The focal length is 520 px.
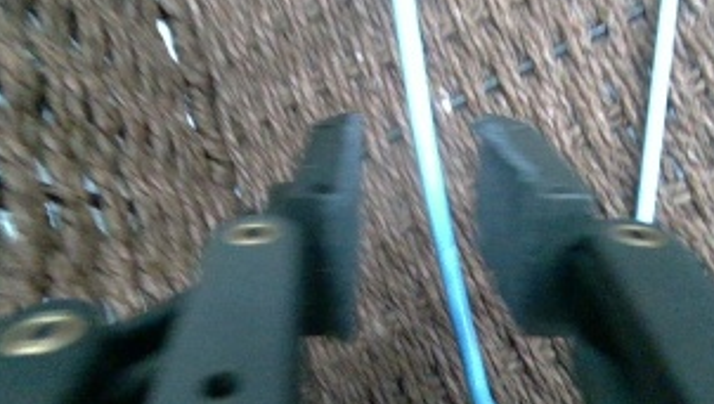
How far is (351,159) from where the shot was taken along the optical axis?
9.7 cm

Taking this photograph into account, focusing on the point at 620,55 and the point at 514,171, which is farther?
the point at 620,55

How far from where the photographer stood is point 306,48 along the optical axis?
0.167 metres

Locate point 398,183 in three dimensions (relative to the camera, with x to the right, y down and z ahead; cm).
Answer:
(1.3, -0.6, 15.8)

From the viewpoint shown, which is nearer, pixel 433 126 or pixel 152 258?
pixel 152 258

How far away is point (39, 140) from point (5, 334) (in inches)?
1.68

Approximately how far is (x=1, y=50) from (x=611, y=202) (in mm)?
147

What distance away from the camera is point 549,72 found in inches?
5.94

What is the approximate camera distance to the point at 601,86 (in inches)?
5.81

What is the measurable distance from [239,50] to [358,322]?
3.79 inches

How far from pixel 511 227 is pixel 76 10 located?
0.110 meters

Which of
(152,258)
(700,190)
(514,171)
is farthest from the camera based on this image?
(700,190)

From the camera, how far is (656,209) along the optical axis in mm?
142

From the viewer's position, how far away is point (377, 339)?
15.6 centimetres

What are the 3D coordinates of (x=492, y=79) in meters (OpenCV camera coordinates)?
(0.042, -0.037, 0.154)

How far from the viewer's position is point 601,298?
0.067 m

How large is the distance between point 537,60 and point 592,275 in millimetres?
99

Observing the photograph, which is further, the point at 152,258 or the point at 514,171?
the point at 152,258

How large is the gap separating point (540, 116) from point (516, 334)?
6.5cm

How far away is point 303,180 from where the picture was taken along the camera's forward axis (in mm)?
87

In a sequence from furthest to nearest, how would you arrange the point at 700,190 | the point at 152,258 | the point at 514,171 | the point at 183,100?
the point at 183,100
the point at 700,190
the point at 152,258
the point at 514,171

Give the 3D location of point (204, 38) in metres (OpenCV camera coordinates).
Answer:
(-0.051, -0.055, 0.174)

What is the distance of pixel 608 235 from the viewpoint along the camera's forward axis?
0.074 metres
